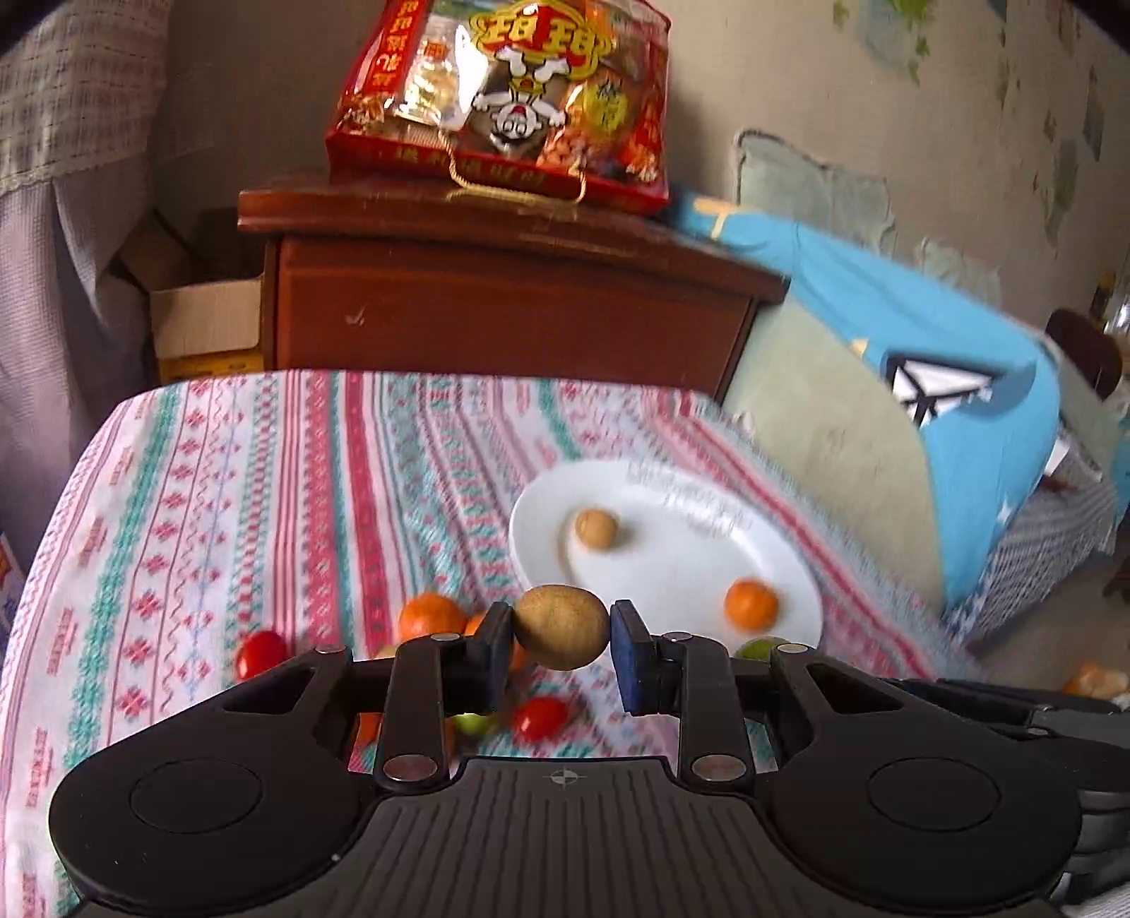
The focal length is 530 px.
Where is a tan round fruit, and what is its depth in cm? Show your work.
Pixel: (560, 628)
Edges: (557, 585), (568, 670)
Size in pixels = √((568 − 557)² + (670 − 585)²) = 86 px
Actual size ≈ 2.5 cm
Distance from the camera = focal length × actual size / size in pixels = 530 × 2.5 / 86 = 15.4 cm
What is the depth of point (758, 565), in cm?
34.7
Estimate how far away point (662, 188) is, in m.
0.560
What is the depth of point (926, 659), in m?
0.297
